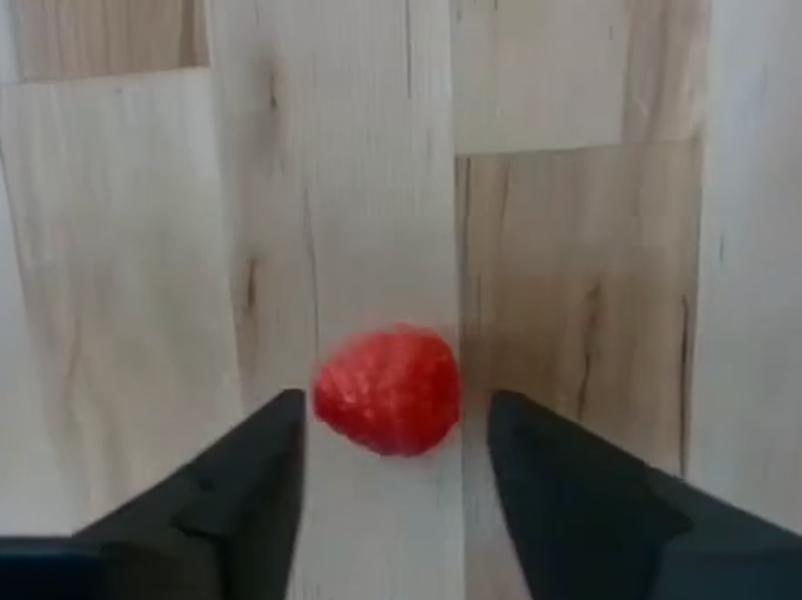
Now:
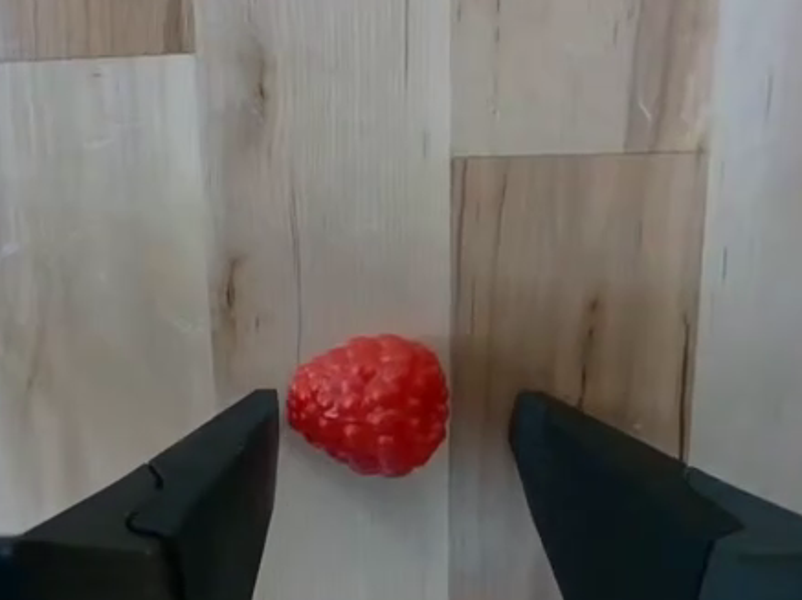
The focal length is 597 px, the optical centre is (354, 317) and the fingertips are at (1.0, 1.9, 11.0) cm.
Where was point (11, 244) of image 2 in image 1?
[48, 254]
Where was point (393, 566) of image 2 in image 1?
[413, 536]
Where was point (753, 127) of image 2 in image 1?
[746, 118]
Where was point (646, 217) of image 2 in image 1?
[644, 205]
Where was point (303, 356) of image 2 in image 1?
[322, 347]
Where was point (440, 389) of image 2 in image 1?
[451, 374]
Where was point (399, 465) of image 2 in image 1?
[415, 445]
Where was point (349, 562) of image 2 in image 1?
[373, 534]
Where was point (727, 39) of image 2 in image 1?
[719, 35]
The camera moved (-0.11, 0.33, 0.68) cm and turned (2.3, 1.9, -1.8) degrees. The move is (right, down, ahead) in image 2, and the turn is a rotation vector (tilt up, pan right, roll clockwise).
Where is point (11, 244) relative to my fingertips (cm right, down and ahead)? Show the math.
Match in image 1: (48, 254)
Lens distortion: small
Corrected for the turn = (48, 254) rotated by (-2.3, -1.9, 1.8) degrees = (26, 267)
Disparity in y = 267 - 244 = 23 px
Pixels from centre = 267 - 317 = -50 px
Depth = (focal length · move down - pixels from centre · move ahead) / disparity = (597 · 0.33 - (-50) · 0.68) / 23 = (197.01 - (-34)) / 23 = 231.01 / 23 = 10.0 cm
Right of the camera = (x - centre x) · depth / focal length = (11 - 354) · 10.0 / 597 = -5.7 cm
Down from the camera = (y - centre y) · depth / focal length = (244 - 317) · 10.0 / 597 = -1.2 cm
Offset = (right, down, depth) - fingertips = (-5.7, -1.2, 10.0) - (1.0, 1.9, 11.0) = (-6.7, -3.1, -1.0) cm
Is that point where the fingertips would close? no
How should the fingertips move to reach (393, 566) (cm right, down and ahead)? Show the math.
Match in image 1: (413, 536)
Lens distortion: small
Corrected for the turn = (413, 536) rotated by (-2.3, -1.9, 1.8) degrees = (386, 564)
Disparity in x = 386 - 393 = -7 px, too small to triangulate
Estimated depth ≈ 11.4 cm
Right of the camera = (x - centre x) · depth / focal length = (393 - 354) · 11.4 / 597 = 0.7 cm
Down from the camera = (y - centre y) · depth / focal length = (566 - 317) · 11.4 / 597 = 4.8 cm
Offset = (right, down, depth) - fingertips = (0.7, 4.8, 11.4) - (1.0, 1.9, 11.0) = (-0.3, 2.9, 0.4) cm
Is that point where the fingertips would close? no
